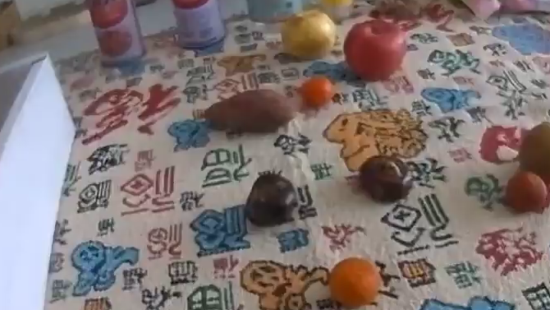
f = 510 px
Ignoring the half of the frame that the part of the white box located at column 8, row 123 is missing from, which half remains to look at, right or left? Answer: Left
A vertical line starts at the photo's centre and slides sideways. To reach a side edge without ever crossing the red apple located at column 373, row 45, which way should it slide, right or left? Answer: Left
